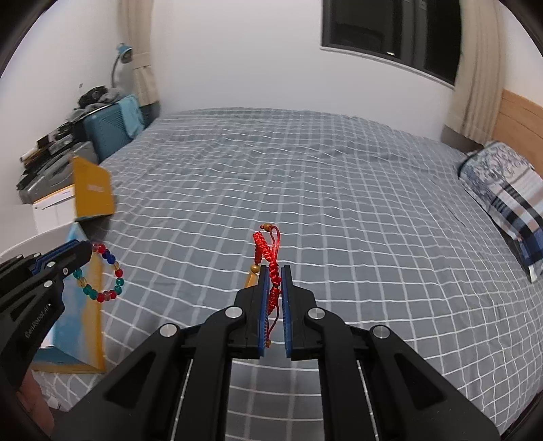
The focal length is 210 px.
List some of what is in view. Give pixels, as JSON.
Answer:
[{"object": "red braided cord bracelet", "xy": [269, 257]}]

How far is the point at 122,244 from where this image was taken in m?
0.358

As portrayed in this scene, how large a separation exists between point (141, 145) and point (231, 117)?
0.471 m

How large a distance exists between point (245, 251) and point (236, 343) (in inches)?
12.13

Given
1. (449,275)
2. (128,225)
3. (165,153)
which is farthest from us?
(165,153)

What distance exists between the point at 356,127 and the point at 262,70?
1.813ft

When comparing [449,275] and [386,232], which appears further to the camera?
[386,232]

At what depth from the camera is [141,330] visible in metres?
0.232

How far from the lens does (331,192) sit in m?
0.554

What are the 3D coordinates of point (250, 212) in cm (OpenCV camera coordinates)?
(-6.1, -1.9, 46.9)

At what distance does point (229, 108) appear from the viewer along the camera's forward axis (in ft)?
3.270

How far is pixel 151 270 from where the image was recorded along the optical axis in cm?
31.8

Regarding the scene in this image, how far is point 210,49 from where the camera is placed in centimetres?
79.4

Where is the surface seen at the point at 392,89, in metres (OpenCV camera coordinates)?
(0.599, -0.685, 0.803)

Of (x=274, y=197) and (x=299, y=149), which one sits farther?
(x=299, y=149)

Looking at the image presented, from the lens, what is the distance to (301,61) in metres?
0.809

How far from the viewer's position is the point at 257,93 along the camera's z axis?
945 mm

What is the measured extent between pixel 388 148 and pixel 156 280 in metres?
0.918
